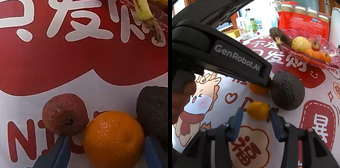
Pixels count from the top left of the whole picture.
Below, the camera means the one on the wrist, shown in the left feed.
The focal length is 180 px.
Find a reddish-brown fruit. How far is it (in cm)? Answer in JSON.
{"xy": [65, 114], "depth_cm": 11.6}
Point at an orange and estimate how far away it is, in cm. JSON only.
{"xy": [113, 141], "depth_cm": 11.0}
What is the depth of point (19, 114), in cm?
13.1
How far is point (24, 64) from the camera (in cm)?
14.3
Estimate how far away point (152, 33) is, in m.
0.195
